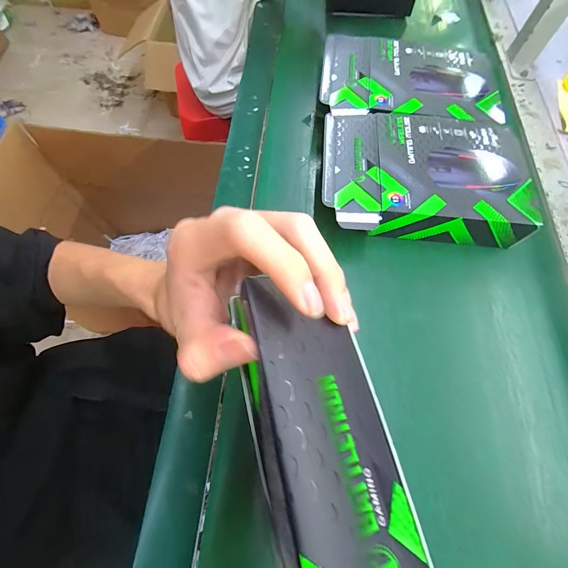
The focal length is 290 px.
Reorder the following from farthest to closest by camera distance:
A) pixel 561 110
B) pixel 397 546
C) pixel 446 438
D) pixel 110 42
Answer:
pixel 110 42
pixel 561 110
pixel 446 438
pixel 397 546

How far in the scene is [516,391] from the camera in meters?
0.307

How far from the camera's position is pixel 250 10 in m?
0.590

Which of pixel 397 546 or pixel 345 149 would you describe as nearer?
pixel 397 546

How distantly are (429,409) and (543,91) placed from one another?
22.41 inches

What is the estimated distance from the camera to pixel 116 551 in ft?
1.118

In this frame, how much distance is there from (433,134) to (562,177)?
21.8 cm

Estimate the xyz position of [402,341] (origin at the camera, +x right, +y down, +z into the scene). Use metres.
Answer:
(0.136, 0.066, 0.336)

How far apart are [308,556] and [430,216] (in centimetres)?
32.7

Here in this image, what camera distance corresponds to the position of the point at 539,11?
0.456 m

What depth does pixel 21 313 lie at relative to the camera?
0.290 m

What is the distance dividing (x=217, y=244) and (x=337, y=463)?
9.5 cm

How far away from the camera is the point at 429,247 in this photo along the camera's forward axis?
1.212 ft

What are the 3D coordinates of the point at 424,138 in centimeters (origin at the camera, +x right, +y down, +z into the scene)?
(17.6, -18.2, 36.6)

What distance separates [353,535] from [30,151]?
0.987 m

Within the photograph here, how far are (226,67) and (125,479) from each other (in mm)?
805

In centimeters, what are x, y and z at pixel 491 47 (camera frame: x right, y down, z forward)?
(38.3, -43.6, 53.8)

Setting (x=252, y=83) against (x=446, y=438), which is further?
(x=252, y=83)

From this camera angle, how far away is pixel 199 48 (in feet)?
2.190

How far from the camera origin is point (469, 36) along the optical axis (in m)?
0.548

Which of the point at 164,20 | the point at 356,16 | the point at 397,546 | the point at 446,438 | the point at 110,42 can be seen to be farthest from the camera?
the point at 110,42

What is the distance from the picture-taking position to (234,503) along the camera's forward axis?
0.273 metres

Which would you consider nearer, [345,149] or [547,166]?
[345,149]
